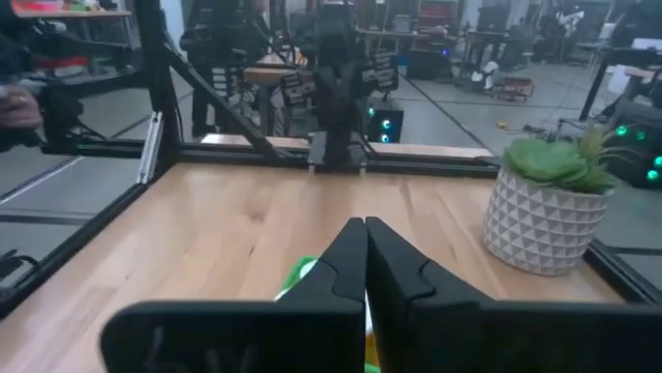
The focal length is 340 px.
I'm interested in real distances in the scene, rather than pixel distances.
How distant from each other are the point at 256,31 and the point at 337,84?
160.3 cm

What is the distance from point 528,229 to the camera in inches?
16.98

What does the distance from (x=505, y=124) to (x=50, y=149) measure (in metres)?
4.035

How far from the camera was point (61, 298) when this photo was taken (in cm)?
37.3

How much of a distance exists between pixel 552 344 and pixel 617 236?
9.570 ft

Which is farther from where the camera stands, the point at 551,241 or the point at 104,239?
the point at 104,239

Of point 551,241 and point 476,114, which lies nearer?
point 551,241

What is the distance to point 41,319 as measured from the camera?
348 millimetres

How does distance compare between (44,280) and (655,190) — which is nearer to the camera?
(44,280)

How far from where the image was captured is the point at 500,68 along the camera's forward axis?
422.0 cm

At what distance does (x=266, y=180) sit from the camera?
65.8cm

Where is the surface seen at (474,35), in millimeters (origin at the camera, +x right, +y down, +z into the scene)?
(1801, -1858, 4127)

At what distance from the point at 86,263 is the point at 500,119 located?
428.4 cm

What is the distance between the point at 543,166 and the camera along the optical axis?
405mm

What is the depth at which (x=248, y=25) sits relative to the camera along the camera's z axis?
188.1 cm

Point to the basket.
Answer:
(295, 279)

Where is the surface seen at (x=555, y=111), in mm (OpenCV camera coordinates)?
(2879, -946, 4217)

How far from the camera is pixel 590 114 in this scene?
12.294 ft
